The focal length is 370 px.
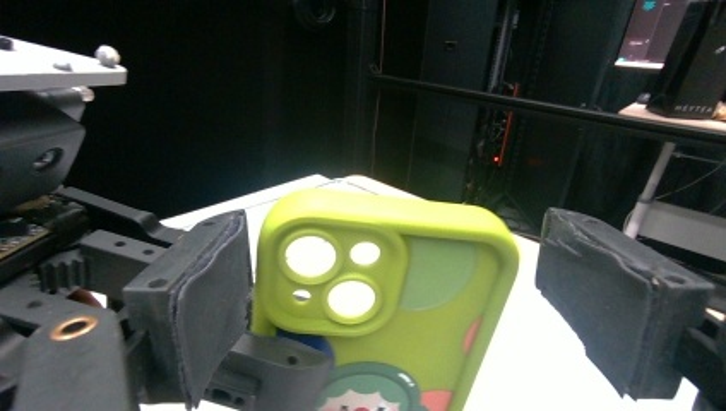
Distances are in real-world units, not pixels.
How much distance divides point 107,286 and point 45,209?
32 mm

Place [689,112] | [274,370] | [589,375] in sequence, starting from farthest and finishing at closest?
[689,112] → [589,375] → [274,370]

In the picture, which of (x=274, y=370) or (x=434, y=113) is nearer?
(x=274, y=370)

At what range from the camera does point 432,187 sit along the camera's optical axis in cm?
173.0

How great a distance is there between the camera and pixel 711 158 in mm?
1280

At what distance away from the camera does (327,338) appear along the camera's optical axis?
0.11m

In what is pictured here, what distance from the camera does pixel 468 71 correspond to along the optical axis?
153.6 cm

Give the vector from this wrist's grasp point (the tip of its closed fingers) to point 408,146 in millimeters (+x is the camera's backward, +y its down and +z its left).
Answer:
(-1627, -289, -211)

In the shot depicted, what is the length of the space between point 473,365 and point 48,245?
0.14m

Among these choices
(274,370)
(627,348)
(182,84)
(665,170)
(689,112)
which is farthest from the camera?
(665,170)

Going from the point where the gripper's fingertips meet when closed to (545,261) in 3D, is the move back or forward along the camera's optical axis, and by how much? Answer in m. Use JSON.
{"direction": "back", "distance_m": 0.019}

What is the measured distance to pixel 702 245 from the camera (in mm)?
1341

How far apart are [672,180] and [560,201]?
0.38 metres

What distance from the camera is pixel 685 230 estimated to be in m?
1.35

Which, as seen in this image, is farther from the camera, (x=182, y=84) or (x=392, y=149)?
(x=392, y=149)

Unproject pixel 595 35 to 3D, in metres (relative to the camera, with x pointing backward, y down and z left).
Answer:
(-1.325, -0.617, -0.841)

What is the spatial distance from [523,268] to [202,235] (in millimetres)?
410

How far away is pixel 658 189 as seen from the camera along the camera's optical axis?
54.77 inches

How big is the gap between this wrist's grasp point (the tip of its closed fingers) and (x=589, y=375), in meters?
0.28

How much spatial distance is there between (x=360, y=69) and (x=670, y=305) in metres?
1.21

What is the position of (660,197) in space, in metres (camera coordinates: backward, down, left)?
(-1.403, -0.033, -1.138)

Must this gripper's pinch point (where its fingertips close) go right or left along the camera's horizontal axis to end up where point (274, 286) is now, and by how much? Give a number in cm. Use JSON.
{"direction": "left", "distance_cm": 3.3}

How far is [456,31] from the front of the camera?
1508 mm

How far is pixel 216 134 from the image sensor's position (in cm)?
89.7

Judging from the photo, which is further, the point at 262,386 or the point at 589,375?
the point at 589,375

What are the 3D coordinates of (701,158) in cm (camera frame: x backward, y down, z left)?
(-129.1, -16.9, -119.0)

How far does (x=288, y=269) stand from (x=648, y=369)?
7.9 cm
